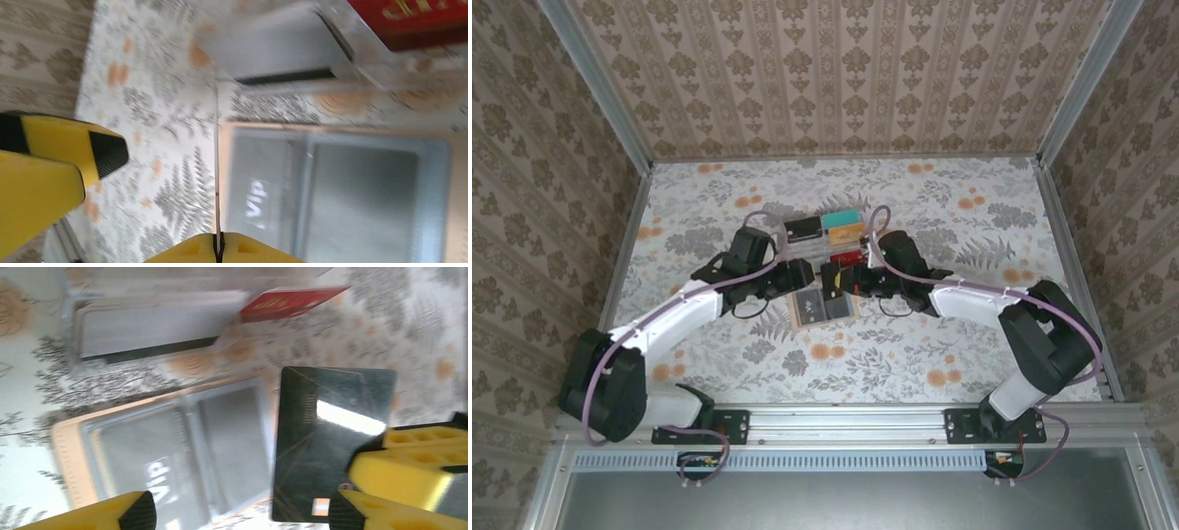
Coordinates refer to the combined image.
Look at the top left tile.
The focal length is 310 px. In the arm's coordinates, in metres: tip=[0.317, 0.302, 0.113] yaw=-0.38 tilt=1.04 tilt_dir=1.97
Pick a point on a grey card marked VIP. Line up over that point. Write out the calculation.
Grey card marked VIP: pixel (256, 207)
Where the gripper would land: (363, 228)
Offset right in the picture ~ -0.069 m
Offset up in the picture ~ 0.010 m
Picture right, in the arm's axes = (cos(yaw), sin(yaw)) = (cos(-0.38), sin(-0.38)) = (0.929, -0.371)
Picture up, in the arm's axes = (-sin(yaw), cos(yaw)) = (0.371, 0.929)
Move = offset right * picture right + offset up * picture up = -0.069 * (0.929, -0.371) + 0.010 * (0.371, 0.929) = (-0.060, 0.035) m
Goal = tip + move = (0.317, 0.302) + (-0.060, 0.035) = (0.257, 0.337) m
Distance to move = sqrt((-0.060)**2 + 0.035**2) = 0.069 m
Already lined up (within 0.02 m)? 0.069 >= 0.02, so no
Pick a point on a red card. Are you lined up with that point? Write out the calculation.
Red card: pixel (416, 3)
Where the gripper would land: (363, 228)
Offset right in the picture ~ 0.046 m
Offset up in the picture ~ 0.085 m
Picture right, in the arm's axes = (cos(yaw), sin(yaw)) = (cos(-0.38), sin(-0.38)) = (0.929, -0.371)
Picture up, in the arm's axes = (-sin(yaw), cos(yaw)) = (0.371, 0.929)
Move = offset right * picture right + offset up * picture up = 0.046 * (0.929, -0.371) + 0.085 * (0.371, 0.929) = (0.074, 0.062) m
Goal = tip + move = (0.317, 0.302) + (0.074, 0.062) = (0.391, 0.364) m
Distance to move = sqrt(0.074**2 + 0.062**2) = 0.097 m
Lined up (within 0.02 m)? 0.097 >= 0.02, so no
